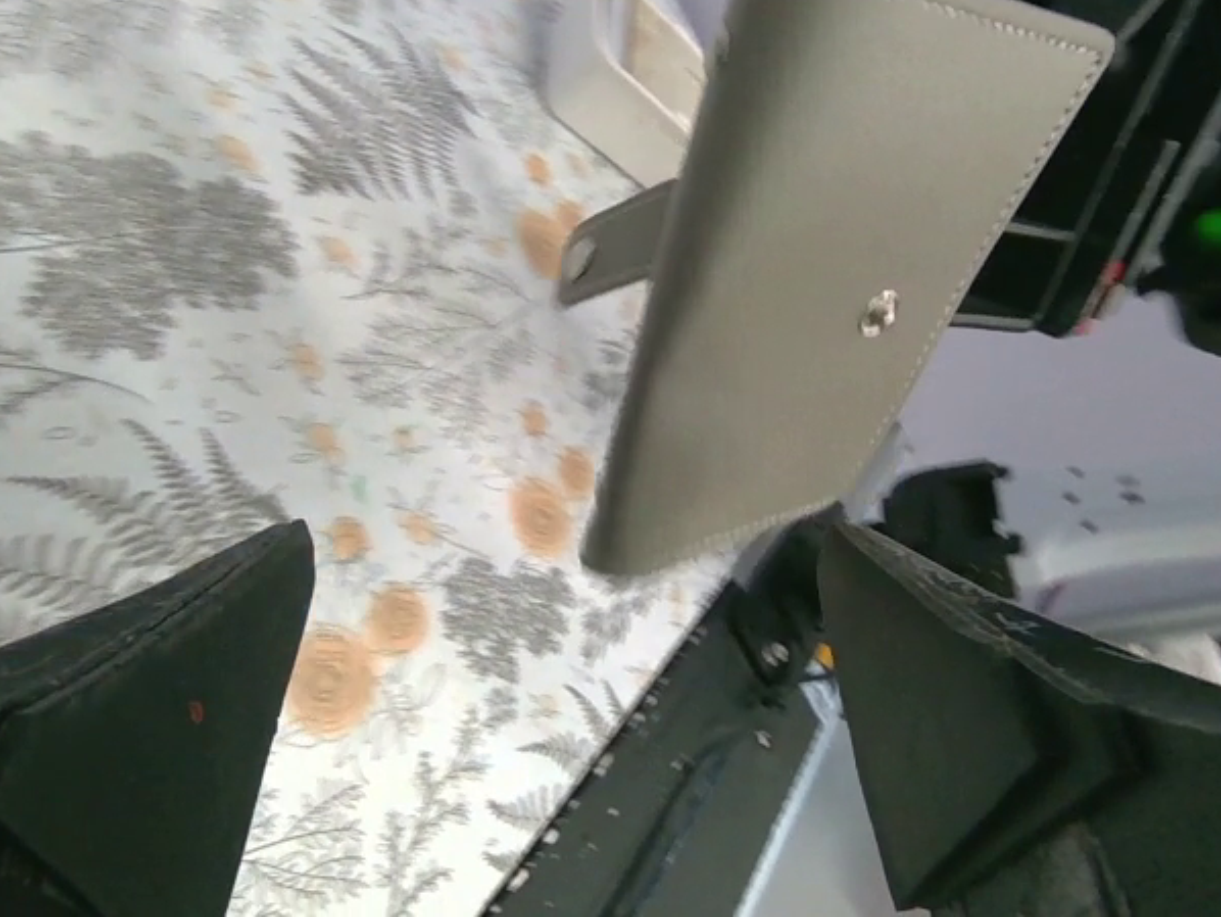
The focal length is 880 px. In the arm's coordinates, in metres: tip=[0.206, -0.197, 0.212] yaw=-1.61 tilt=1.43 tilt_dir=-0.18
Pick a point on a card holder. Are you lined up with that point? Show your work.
Card holder: pixel (899, 80)
Where the gripper would land, going straight down: (114, 710)
Offset right in the picture ≈ -0.008 m, ignoring height (the point only appears right of the landing spot because of the viewpoint)
Offset up in the picture ≈ 0.048 m
Picture right, in the arm's axes = (cos(yaw), sin(yaw)) = (cos(-1.61), sin(-1.61)) = (-0.039, -0.999)
Picture up, in the arm's axes = (-sin(yaw), cos(yaw)) = (0.999, -0.039)
Move = offset right × picture right + offset up × picture up = -0.008 × (-0.039, -0.999) + 0.048 × (0.999, -0.039) = (0.048, 0.006) m
New position = tip + move = (0.206, -0.197) + (0.048, 0.006) = (0.254, -0.191) m
Distance to move = √(0.048² + 0.006²) = 0.048 m
Lined up (within 0.02 m)? 0.048 ≥ 0.02, so no
